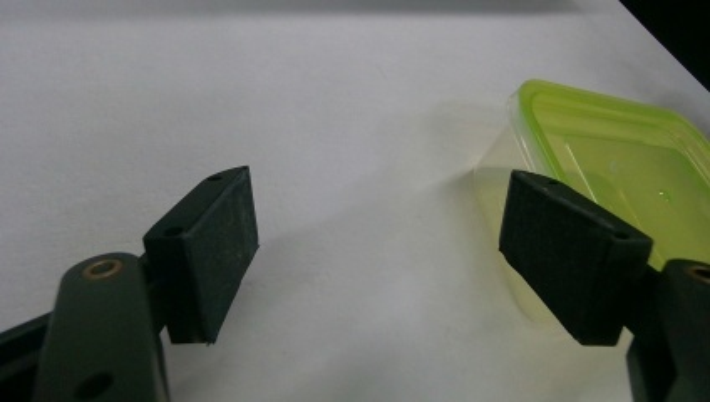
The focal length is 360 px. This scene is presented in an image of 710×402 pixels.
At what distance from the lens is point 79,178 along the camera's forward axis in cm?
11.4

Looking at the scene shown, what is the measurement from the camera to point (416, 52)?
226mm

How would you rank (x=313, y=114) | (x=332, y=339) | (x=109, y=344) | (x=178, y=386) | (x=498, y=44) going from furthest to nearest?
(x=498, y=44) > (x=313, y=114) > (x=332, y=339) > (x=178, y=386) > (x=109, y=344)

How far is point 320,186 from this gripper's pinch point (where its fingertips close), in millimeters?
46

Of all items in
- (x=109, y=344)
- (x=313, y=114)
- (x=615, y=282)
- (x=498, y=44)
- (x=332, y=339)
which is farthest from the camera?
(x=498, y=44)

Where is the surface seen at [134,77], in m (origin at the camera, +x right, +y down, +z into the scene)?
(-0.085, -0.048, 0.139)

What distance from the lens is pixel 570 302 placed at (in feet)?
0.272

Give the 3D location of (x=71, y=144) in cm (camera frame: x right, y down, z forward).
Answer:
(-9.2, -1.8, 11.7)

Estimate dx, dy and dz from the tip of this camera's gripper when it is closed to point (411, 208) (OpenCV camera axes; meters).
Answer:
(0.020, 0.008, 0.056)

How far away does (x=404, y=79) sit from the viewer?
207 mm

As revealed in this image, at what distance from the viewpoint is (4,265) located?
0.095 metres

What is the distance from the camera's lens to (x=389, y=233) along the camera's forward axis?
0.498 feet

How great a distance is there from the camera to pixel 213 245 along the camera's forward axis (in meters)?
0.071

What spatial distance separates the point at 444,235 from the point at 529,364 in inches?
2.46

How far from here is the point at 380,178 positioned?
0.165 m

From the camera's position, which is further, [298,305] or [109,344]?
[298,305]

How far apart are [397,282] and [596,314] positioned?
2.92 inches

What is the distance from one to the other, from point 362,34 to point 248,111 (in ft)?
0.322

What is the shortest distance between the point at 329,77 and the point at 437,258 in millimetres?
103

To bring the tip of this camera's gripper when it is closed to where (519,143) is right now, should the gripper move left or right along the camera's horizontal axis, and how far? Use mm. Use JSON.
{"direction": "right", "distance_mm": 59}

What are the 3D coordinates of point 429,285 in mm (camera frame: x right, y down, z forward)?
(30, 34, 147)

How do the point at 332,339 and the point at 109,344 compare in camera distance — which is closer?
the point at 109,344

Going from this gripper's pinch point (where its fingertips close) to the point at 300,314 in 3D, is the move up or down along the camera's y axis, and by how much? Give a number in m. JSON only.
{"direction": "down", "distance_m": 0.042}

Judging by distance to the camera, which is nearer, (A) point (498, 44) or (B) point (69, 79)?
(B) point (69, 79)

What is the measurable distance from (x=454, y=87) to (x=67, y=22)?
192 mm

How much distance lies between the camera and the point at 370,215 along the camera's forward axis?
15.3 centimetres
